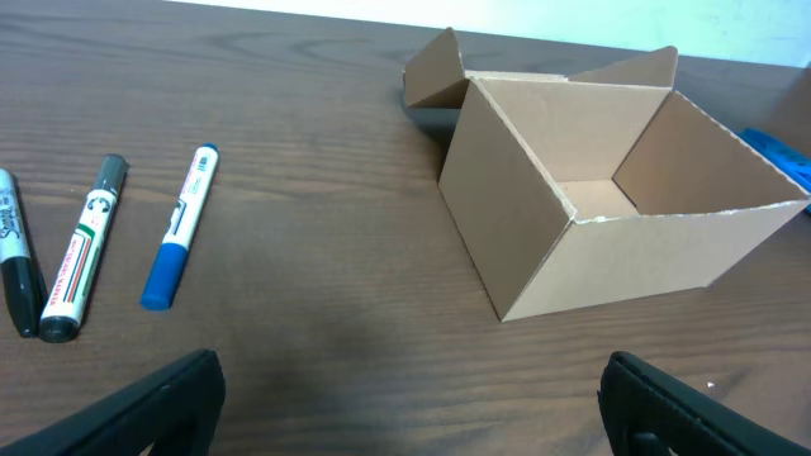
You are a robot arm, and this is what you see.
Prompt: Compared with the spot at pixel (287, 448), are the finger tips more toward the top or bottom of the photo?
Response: top

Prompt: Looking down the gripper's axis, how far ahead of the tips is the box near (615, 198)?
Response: 11.4 inches

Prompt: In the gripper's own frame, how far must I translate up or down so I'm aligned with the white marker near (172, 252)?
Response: down: 1.8 inches

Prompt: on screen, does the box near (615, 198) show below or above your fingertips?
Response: above

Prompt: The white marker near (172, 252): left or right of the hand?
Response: left

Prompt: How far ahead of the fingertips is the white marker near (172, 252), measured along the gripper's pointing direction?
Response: 5.5 inches

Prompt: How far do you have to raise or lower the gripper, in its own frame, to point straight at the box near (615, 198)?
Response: down: 2.8 inches

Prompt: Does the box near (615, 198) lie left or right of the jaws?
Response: right

